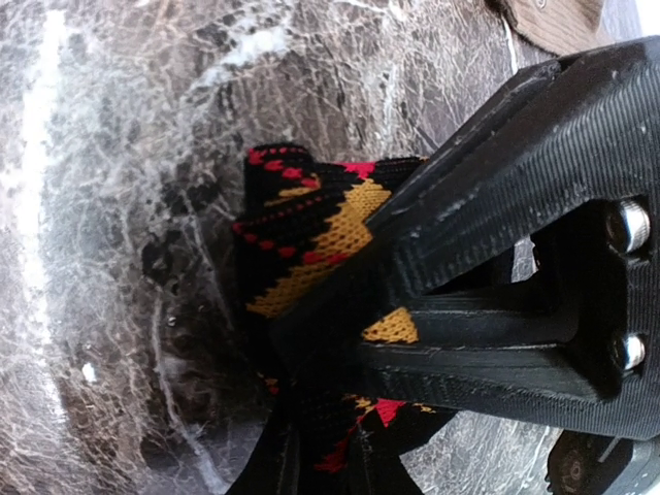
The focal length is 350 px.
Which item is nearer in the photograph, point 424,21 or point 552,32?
point 424,21

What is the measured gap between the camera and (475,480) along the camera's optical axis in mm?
174

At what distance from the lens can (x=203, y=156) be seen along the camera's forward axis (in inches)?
3.02

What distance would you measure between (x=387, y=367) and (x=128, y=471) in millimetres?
79

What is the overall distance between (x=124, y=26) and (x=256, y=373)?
3.71 inches

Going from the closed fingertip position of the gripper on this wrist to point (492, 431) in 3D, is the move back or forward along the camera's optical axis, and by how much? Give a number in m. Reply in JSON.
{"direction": "forward", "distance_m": 0.076}

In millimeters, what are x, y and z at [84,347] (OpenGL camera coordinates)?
(-55, -23, -68)

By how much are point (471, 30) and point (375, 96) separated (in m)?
0.065

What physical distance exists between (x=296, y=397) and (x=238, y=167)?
0.179 feet

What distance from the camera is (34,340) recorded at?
2.42 inches

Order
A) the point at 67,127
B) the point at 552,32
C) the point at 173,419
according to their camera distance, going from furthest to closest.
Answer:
the point at 552,32 → the point at 173,419 → the point at 67,127

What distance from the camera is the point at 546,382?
0.050 m

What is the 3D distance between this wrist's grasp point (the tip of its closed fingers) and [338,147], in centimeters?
7.9

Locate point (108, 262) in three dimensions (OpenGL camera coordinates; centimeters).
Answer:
(-4.7, -0.3, -6.9)

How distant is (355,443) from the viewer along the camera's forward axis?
7.4cm

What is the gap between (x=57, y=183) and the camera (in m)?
0.061

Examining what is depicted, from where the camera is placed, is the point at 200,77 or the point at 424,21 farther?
the point at 424,21

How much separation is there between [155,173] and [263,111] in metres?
0.030

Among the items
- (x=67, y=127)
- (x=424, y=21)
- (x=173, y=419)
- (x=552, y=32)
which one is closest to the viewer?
(x=67, y=127)

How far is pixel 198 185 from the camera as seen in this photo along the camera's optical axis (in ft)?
0.253

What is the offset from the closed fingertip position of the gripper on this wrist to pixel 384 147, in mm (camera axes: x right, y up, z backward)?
(19, 81, -8)

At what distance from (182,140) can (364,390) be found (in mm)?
66

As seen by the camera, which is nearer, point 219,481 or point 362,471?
point 362,471

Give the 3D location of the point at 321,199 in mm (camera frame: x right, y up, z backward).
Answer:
(0, 8, -62)

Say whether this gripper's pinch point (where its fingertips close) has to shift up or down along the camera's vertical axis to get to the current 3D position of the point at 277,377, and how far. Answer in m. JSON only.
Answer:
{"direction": "up", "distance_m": 0.022}

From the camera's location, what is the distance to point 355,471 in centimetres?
6.9

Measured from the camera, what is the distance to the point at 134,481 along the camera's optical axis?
76mm
